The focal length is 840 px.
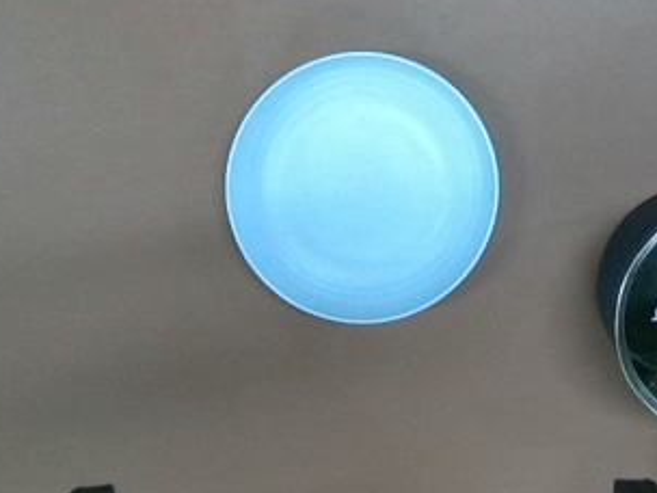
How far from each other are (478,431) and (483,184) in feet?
0.65

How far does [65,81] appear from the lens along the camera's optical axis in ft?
2.12

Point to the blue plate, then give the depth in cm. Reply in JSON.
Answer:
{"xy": [361, 187], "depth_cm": 62.2}

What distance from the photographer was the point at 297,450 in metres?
0.68

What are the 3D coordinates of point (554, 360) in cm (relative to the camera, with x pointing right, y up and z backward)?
(17.6, -8.8, -64.2)

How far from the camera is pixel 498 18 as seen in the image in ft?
1.96

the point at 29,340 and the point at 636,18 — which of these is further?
the point at 29,340

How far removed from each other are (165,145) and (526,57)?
0.915 feet

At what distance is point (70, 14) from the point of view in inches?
25.01

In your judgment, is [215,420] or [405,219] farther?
[215,420]

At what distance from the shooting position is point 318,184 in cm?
62.4

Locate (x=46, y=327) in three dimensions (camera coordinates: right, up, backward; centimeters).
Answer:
(-21.8, -6.2, -68.5)

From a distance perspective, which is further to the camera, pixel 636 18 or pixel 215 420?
pixel 215 420

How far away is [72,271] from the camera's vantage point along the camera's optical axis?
0.67m

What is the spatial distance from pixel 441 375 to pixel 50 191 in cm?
33.2

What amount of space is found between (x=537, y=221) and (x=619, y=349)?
12.8 cm

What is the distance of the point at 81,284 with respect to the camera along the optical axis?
2.215 ft

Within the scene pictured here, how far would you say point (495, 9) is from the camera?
0.59 meters
